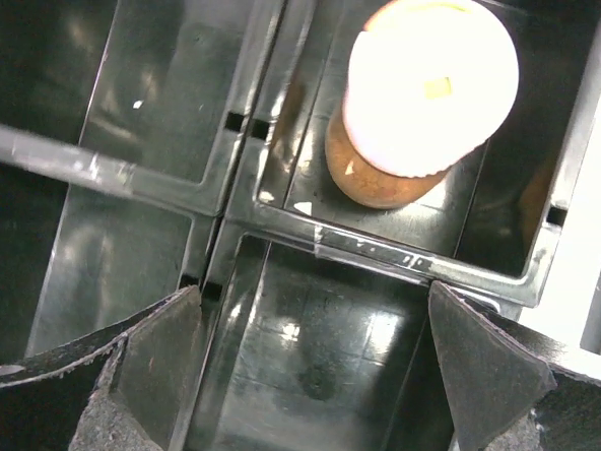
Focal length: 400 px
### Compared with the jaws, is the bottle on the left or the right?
right

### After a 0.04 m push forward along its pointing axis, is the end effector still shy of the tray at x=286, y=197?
yes

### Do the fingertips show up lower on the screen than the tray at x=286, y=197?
yes

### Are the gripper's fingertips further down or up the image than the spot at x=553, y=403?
up

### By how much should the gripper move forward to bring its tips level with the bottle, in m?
0.022 m

